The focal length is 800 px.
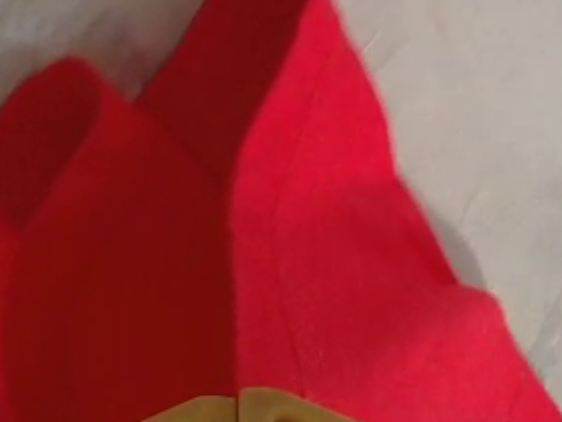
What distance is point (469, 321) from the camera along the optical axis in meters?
0.277

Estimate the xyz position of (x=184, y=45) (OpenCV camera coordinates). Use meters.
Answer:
(-0.019, -0.032, 0.153)

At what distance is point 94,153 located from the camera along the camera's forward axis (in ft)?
0.451

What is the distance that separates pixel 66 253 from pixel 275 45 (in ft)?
0.179

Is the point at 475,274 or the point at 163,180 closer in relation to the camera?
the point at 163,180

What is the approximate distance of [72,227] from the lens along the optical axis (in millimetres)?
141

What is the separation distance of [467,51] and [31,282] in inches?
6.09

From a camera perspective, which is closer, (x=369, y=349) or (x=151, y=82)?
(x=151, y=82)

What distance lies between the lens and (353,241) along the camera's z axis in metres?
0.218

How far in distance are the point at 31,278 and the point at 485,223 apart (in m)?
0.190

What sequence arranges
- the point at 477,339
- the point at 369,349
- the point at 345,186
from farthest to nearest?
the point at 477,339 → the point at 369,349 → the point at 345,186

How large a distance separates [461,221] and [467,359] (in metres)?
0.049

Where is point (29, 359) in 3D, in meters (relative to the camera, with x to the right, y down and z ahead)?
(-0.046, 0.027, 0.146)

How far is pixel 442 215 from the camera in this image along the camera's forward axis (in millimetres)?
264

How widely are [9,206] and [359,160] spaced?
101 millimetres

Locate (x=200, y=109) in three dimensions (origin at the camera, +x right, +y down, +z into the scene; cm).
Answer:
(-1.5, -1.9, 14.7)

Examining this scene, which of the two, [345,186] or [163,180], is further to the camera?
[345,186]

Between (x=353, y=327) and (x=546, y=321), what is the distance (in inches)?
7.24

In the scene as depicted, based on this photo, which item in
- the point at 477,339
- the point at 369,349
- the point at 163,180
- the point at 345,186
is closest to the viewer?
the point at 163,180

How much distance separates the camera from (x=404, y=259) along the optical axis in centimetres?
23.8

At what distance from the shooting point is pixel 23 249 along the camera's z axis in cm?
14.0

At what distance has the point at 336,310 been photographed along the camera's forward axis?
21.5cm

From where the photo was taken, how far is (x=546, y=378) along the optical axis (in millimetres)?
400
